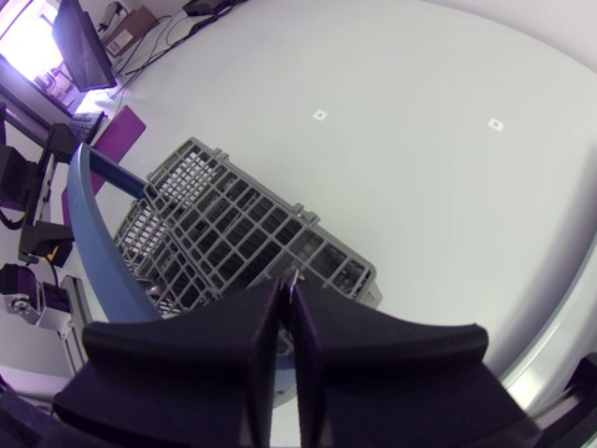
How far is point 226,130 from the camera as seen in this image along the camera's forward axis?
1.396 ft

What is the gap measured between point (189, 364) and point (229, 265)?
5.16 inches

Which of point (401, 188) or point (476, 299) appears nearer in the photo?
point (476, 299)

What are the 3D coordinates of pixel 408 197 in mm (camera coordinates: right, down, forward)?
(115, -27, 279)

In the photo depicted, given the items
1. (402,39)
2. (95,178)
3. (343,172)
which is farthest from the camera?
(95,178)

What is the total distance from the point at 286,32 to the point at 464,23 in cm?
35.8

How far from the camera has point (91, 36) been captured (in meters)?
0.512

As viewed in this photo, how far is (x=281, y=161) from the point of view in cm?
35.7

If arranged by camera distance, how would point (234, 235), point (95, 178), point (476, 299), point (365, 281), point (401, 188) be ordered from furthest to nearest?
1. point (95, 178)
2. point (401, 188)
3. point (476, 299)
4. point (234, 235)
5. point (365, 281)

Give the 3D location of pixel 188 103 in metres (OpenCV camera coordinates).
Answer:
(-0.225, -0.244, 0.510)

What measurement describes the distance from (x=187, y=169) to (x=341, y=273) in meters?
0.174

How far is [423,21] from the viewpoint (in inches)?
14.60

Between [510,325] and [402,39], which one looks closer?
[510,325]

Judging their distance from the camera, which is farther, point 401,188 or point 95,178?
point 95,178

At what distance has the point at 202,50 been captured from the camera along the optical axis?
614mm

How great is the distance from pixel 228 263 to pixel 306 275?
0.048 meters

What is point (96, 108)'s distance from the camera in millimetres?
817

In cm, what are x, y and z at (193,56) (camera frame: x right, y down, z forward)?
(-27.6, -44.0, 61.5)

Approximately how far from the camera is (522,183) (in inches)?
9.12

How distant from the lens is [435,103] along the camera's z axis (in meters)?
0.305

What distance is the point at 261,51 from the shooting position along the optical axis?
19.36 inches

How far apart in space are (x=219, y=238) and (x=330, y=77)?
330 millimetres

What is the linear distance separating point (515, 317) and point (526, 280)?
0.037 metres
